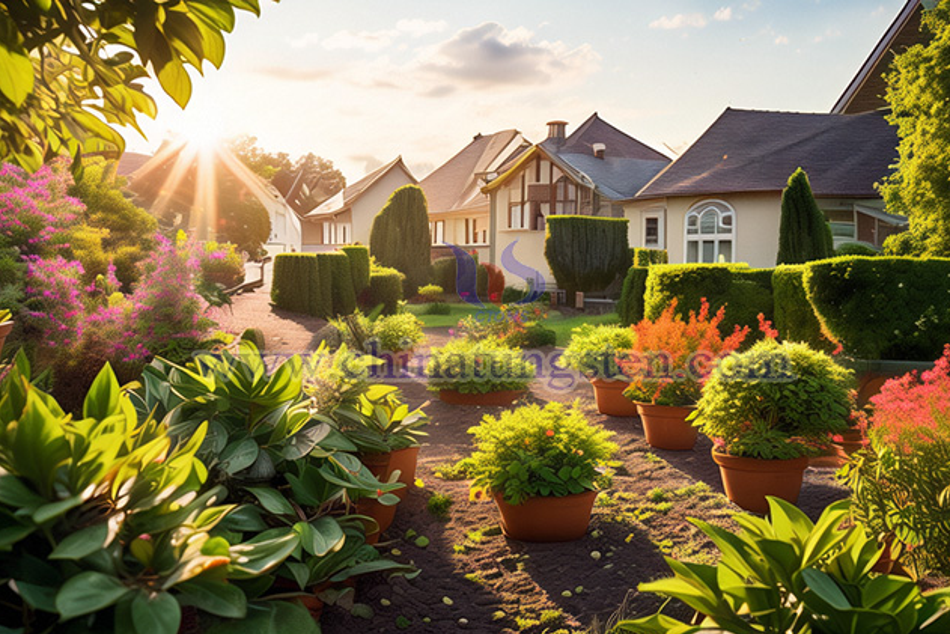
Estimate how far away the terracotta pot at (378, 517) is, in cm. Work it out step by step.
Endpoints: (374, 499), (374, 543)
True span ≈ 23.9 cm
Span in pixels = 543 - 499 = 44 px
Focal length ≈ 680 px
Depth = focal length · true span / span in pixels = 680 · 23.9 / 44 = 369.4 cm
